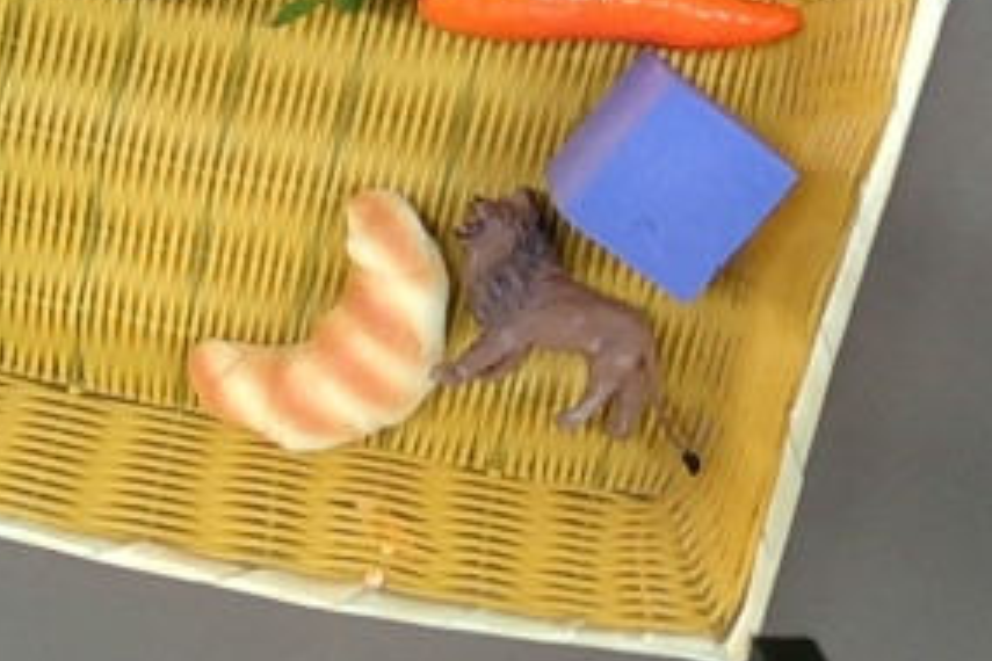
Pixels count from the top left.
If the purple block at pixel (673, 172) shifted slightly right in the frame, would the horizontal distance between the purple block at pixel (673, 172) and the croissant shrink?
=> no
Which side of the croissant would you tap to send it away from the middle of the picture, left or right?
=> right
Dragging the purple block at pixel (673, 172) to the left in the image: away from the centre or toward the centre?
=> toward the centre
